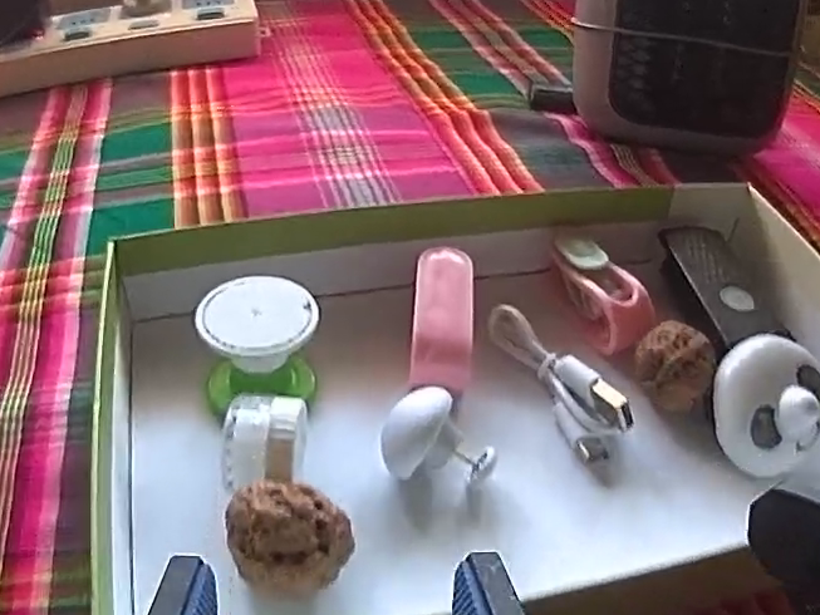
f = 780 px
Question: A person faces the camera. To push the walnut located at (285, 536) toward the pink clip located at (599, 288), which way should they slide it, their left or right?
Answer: left

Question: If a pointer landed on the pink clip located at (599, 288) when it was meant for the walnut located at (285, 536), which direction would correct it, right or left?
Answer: left

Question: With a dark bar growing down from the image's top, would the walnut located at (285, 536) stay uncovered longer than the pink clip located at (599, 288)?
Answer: yes

